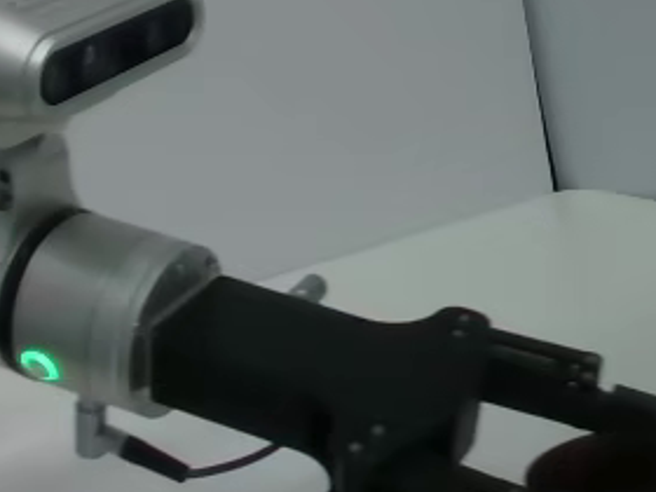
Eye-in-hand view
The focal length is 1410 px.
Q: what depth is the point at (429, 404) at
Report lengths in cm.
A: About 39 centimeters
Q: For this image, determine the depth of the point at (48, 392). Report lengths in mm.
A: About 754 millimeters
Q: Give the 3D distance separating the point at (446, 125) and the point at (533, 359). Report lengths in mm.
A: About 525 millimeters
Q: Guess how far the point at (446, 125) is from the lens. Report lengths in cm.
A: About 93 centimeters
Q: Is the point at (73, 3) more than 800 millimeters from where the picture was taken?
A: No
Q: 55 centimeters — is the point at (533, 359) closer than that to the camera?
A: Yes
